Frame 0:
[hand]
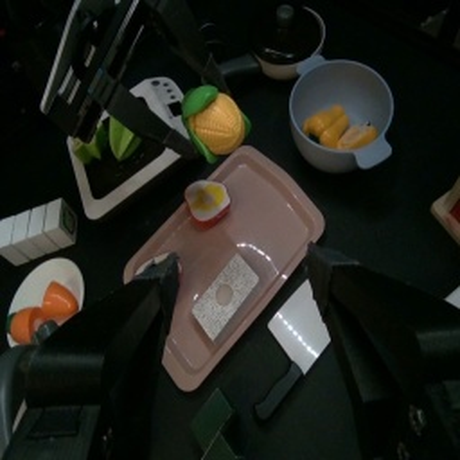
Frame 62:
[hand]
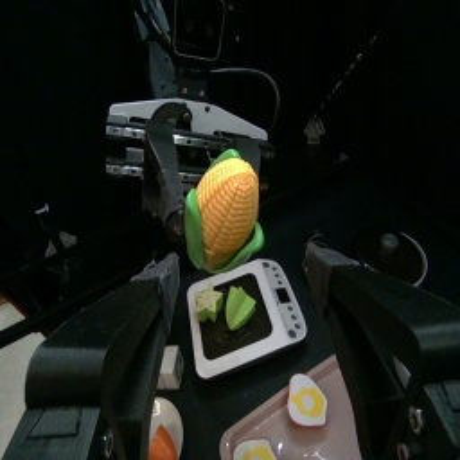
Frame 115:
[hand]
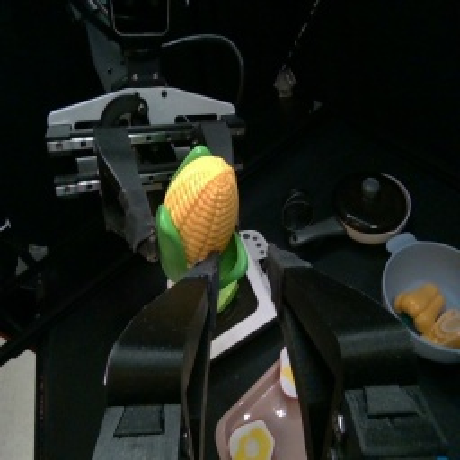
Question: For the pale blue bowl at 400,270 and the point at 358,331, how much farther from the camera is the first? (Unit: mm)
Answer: Depth difference is 335 millimetres.

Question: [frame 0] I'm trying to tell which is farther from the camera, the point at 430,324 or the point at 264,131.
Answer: It's the point at 264,131.

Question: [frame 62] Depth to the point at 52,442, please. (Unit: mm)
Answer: Roughly 65 millimetres.

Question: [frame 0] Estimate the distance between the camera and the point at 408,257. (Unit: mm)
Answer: Maybe 334 millimetres.

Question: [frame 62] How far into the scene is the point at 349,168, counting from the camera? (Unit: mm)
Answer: About 775 millimetres.

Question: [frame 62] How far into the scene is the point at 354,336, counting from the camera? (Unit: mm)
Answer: I'd say 114 millimetres.

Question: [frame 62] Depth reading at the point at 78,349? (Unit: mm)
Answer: Somewhere near 73 millimetres.

